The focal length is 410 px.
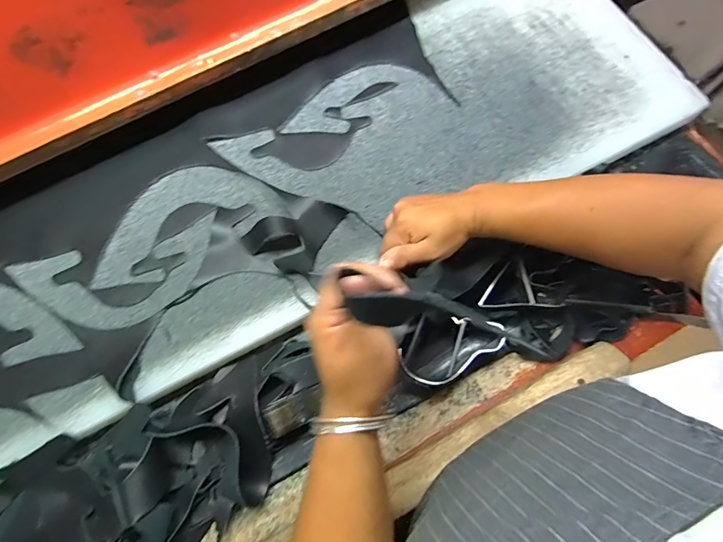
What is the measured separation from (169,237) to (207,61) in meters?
0.221

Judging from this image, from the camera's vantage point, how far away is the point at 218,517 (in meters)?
0.425

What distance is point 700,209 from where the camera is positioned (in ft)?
1.064

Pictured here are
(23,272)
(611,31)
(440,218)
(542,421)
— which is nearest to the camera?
(542,421)

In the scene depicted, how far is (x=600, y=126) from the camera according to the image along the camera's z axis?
53.1cm

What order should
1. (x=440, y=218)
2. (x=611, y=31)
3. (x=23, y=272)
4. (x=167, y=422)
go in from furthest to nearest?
(x=611, y=31) → (x=23, y=272) → (x=167, y=422) → (x=440, y=218)

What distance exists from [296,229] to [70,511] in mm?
399

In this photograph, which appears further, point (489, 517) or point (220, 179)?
point (220, 179)

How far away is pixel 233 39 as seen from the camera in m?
0.503

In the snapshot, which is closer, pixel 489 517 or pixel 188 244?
pixel 489 517

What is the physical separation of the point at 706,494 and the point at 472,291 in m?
0.307

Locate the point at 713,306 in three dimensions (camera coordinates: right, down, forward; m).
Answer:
(0.254, 0.025, 0.295)

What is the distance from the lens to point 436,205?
418mm

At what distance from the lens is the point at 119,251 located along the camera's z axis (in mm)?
505

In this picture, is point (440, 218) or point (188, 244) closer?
point (440, 218)

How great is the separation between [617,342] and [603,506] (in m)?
0.311

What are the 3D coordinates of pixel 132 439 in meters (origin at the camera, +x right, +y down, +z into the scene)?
(-0.272, 0.200, 0.485)

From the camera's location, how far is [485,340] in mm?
480

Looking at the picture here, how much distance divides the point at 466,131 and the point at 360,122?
140 millimetres

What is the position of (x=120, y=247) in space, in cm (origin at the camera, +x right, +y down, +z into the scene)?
(-29.9, -2.9, 50.6)

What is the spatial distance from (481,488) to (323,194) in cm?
37.5

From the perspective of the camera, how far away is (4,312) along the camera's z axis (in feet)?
1.610

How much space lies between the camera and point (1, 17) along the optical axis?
0.374 meters
